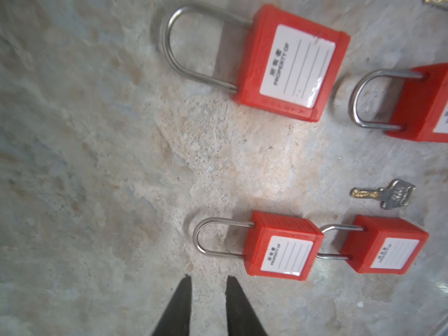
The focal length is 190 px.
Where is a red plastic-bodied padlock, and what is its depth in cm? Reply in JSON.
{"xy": [294, 51], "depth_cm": 8.7}
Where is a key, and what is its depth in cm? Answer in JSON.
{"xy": [395, 196], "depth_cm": 14.7}
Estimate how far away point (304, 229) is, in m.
0.130
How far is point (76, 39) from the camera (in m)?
0.094
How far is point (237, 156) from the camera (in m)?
0.124
